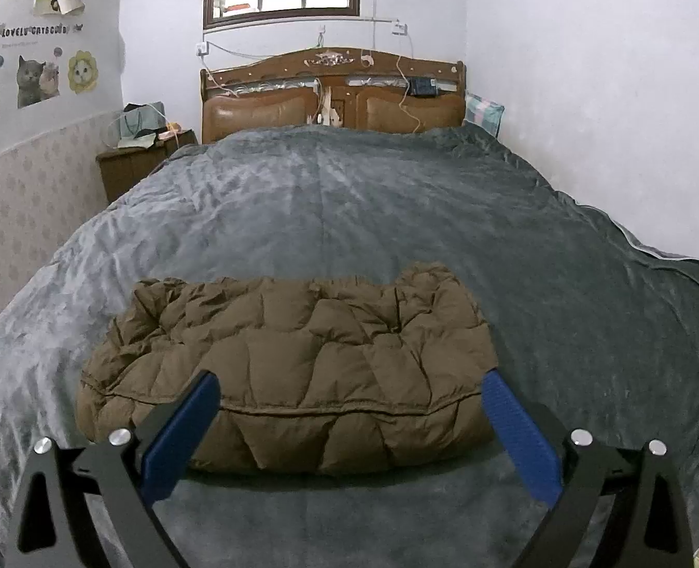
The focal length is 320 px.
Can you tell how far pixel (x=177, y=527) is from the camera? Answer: approximately 16.7 centimeters
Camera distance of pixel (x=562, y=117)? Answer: approximately 80.9 centimeters
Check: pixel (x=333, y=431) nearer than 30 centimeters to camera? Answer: yes
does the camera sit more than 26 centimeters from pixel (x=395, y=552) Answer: no
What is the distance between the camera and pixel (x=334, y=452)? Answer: approximately 20.4 centimeters
